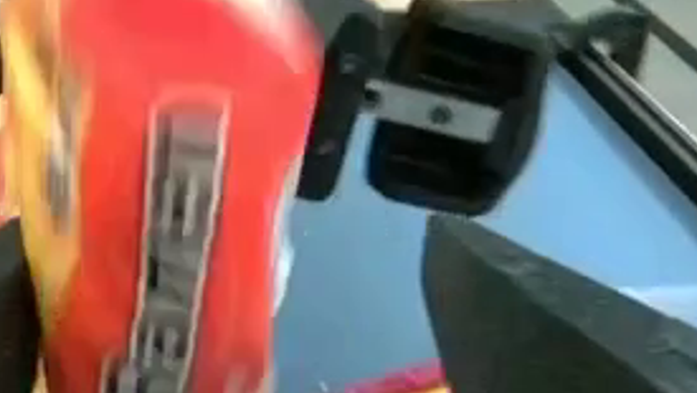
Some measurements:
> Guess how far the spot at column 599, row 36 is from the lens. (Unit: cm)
67.2
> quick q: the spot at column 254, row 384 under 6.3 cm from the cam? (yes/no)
No
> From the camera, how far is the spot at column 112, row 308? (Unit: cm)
8.1
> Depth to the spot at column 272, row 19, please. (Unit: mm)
75
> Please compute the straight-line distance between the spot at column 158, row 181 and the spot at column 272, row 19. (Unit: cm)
1.8
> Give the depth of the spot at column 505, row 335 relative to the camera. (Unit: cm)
9.4
